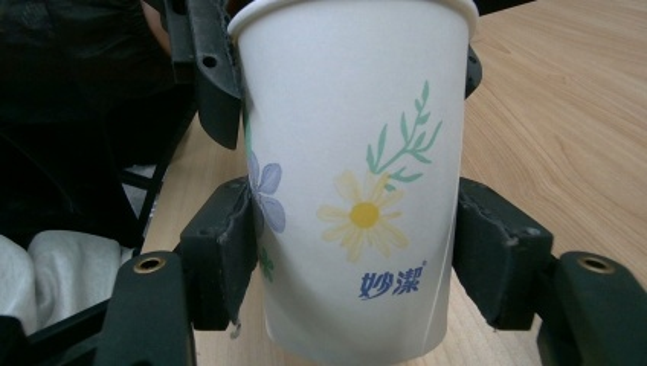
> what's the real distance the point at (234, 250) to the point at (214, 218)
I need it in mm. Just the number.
8
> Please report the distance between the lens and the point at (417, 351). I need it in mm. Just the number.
81
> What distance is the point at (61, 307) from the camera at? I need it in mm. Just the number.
251
